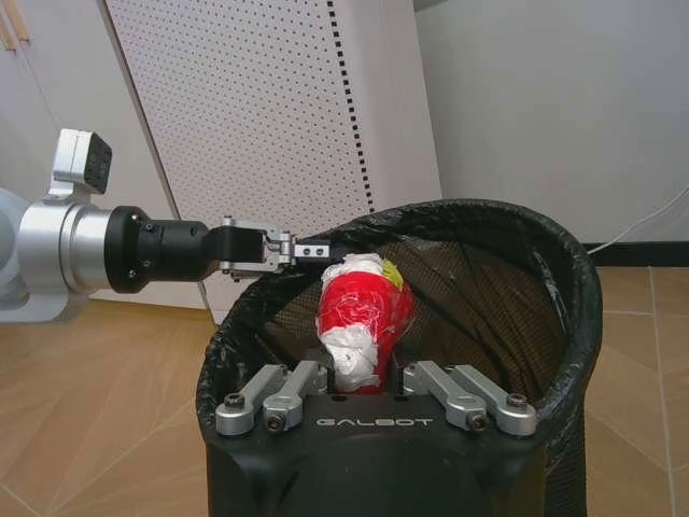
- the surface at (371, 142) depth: 677 millimetres.
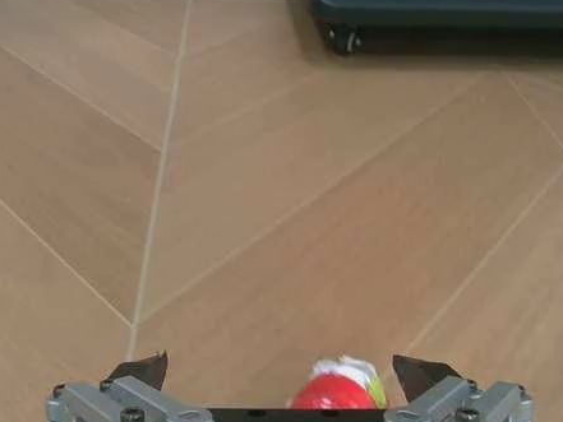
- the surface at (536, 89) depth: 612 millimetres.
